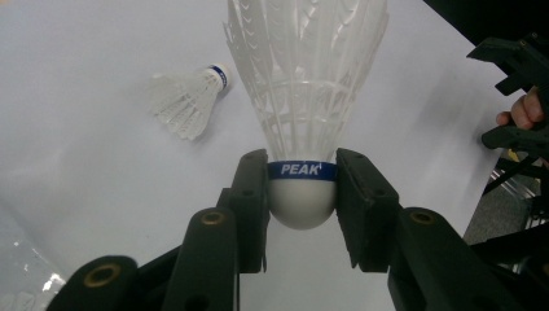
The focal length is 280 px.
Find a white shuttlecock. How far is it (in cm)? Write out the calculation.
Pixel: (185, 93)
Edge pixels: (187, 74), (199, 134)
Size in pixels = √((199 − 187)² + (134 − 74)²) = 61 px
Physical size ≈ 5.7 cm
Depth = focal length × physical size / size in pixels = 280 × 5.7 / 61 = 26.2 cm
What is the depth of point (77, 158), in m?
0.238
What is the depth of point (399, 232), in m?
0.069
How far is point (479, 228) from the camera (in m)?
1.199
